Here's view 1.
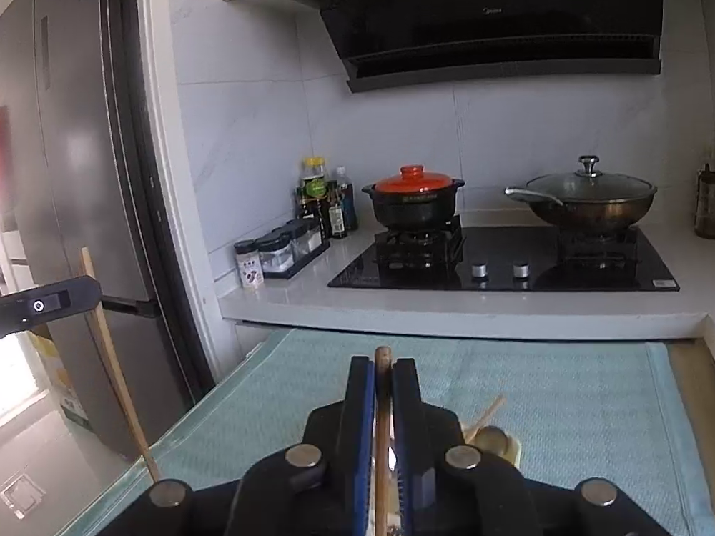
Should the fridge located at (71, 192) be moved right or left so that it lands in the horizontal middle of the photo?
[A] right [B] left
[A]
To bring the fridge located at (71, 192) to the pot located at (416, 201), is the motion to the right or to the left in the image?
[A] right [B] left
[A]
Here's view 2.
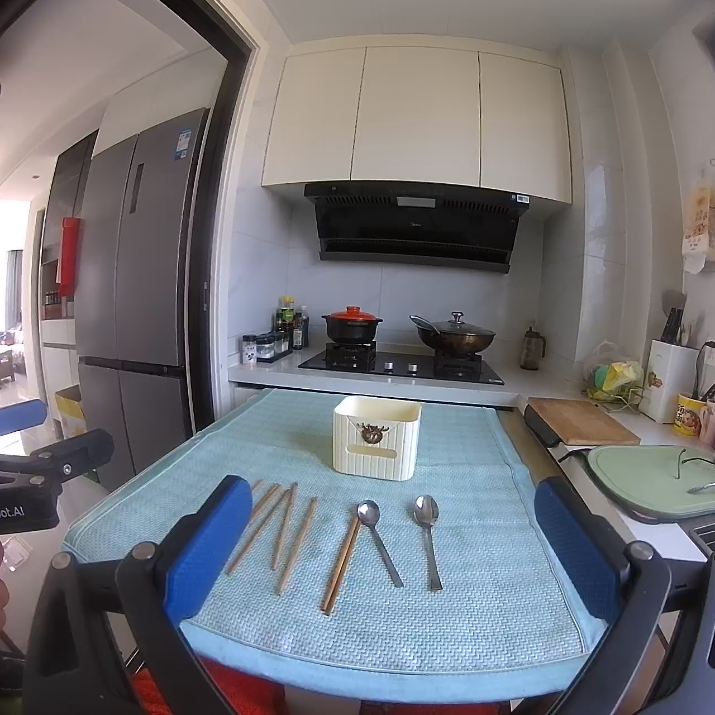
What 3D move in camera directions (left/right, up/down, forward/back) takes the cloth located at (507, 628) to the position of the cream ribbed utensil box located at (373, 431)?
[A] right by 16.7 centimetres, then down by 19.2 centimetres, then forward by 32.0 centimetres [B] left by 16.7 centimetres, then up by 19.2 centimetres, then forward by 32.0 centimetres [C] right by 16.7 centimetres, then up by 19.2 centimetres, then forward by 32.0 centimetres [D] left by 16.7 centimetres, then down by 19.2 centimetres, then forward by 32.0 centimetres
[B]
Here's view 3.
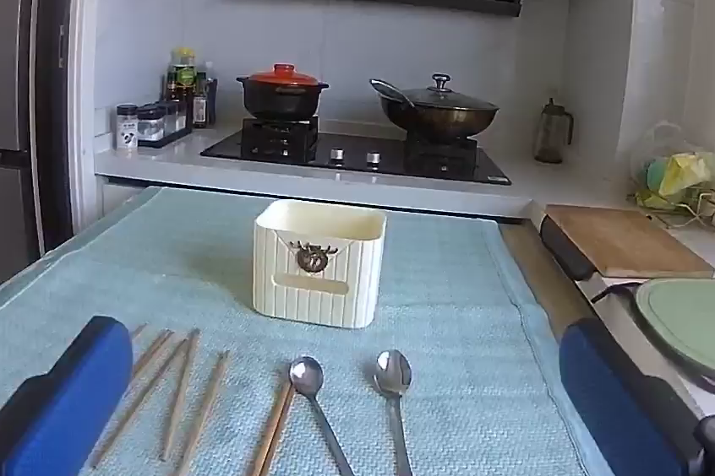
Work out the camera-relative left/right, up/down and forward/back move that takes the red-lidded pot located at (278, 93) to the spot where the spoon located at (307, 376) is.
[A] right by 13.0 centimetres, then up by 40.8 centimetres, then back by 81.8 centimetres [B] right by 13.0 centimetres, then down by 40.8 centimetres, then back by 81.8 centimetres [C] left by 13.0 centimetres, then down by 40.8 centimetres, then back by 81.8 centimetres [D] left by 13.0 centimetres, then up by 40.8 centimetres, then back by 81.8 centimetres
[B]
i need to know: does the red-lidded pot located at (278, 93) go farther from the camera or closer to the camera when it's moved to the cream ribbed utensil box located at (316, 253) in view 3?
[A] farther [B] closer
[B]
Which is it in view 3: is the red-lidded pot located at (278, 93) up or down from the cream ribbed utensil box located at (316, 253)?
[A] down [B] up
[B]
